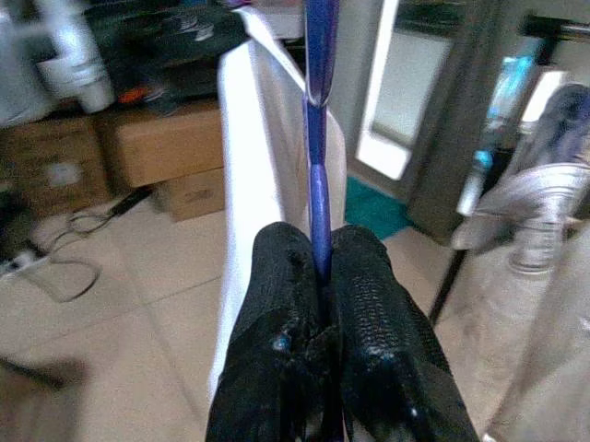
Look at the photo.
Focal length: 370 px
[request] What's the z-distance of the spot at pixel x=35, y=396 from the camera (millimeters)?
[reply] Approximately 869 millimeters.
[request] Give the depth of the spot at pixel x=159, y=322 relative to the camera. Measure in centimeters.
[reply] Approximately 102.9 centimeters.
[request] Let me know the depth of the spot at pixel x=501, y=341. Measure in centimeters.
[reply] Approximately 45.7 centimeters.
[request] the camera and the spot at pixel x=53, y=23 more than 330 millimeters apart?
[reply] No.
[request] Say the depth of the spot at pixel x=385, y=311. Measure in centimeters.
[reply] Approximately 6.1 centimeters.
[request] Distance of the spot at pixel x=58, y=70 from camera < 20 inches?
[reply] Yes.
